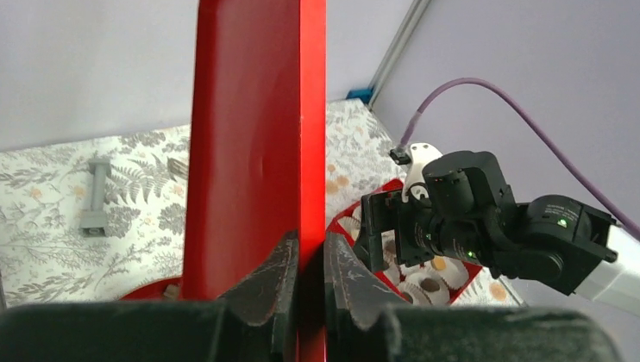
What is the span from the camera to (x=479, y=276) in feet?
2.51

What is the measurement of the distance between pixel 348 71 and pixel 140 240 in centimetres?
61.4

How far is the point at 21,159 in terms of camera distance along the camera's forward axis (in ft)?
2.00

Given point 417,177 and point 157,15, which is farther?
point 157,15

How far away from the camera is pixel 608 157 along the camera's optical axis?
64.1 cm

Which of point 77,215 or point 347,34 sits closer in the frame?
point 77,215

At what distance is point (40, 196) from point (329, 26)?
606 mm

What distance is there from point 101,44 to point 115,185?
8.92 inches

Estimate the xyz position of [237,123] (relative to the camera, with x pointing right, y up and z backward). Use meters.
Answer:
(-0.047, 0.033, -0.215)

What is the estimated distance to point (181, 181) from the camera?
679 mm

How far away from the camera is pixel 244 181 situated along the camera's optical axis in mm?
200

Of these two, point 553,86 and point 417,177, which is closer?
point 417,177

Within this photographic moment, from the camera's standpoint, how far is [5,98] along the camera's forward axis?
21.44 inches

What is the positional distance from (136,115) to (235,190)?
1.884 feet

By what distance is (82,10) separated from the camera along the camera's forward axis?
1.661 ft

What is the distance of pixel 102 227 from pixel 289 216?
52.7 centimetres

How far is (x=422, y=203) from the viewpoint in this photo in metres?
0.45

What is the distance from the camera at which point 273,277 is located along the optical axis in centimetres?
9.3

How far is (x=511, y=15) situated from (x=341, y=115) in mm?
418

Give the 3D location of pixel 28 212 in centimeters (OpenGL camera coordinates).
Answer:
(-44.6, -4.8, -56.0)

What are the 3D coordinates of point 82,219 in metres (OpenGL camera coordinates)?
(-0.356, -0.058, -0.550)

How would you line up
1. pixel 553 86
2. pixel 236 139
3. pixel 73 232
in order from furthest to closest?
pixel 553 86, pixel 73 232, pixel 236 139

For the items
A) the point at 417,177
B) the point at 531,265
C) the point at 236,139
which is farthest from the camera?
the point at 417,177
